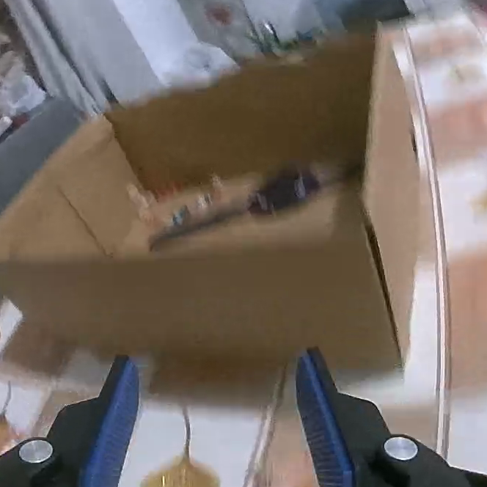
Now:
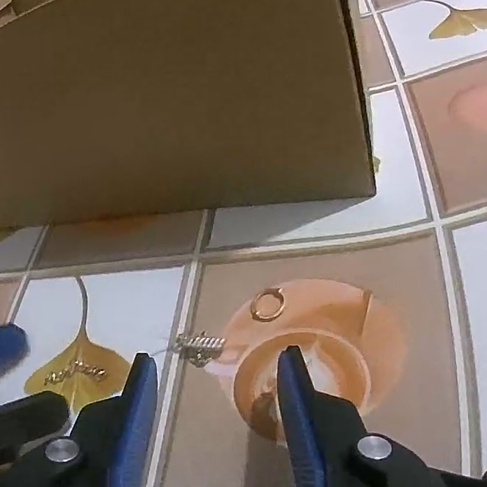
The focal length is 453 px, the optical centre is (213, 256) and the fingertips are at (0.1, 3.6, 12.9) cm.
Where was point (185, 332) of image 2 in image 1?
[259, 466]
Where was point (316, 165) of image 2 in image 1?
[357, 344]
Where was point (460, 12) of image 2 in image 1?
out of view
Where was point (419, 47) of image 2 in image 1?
[461, 215]
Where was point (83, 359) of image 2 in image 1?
[186, 476]
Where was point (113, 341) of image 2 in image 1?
[208, 466]
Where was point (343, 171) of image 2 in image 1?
[377, 350]
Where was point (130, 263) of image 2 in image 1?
[222, 405]
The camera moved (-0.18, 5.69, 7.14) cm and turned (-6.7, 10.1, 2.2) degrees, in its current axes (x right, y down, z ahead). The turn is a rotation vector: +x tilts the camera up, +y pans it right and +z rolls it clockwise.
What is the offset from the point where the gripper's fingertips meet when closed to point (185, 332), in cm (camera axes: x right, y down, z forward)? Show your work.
Match in image 1: (259, 466)
Lens distortion: too large to triangulate
Depth by eye ≈ 16.7 cm
Right of the camera = (x - centre x) · depth / focal length = (185 - 213) · 16.7 / 453 = -1.0 cm
Down from the camera = (y - centre y) · depth / focal length = (332 - 256) · 16.7 / 453 = 2.8 cm
From the fingertips = (right, down, depth) - fingertips = (-1.0, 2.8, 16.7) - (0.1, 3.6, 12.9) = (-1.1, -0.8, 3.8) cm
Is that point where the fingertips would close? no
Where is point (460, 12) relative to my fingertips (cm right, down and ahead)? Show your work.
Match in image 1: out of view, so can't triangulate
Depth by eye ≈ 21.7 cm
Right of the camera ≈ 15.1 cm
Down from the camera ≈ -14.9 cm
From the fingertips = (right, down, depth) - fingertips = (15.1, -14.9, 21.7) - (0.1, 3.6, 12.9) = (15.0, -18.5, 8.8) cm
Is that point where the fingertips would close? no
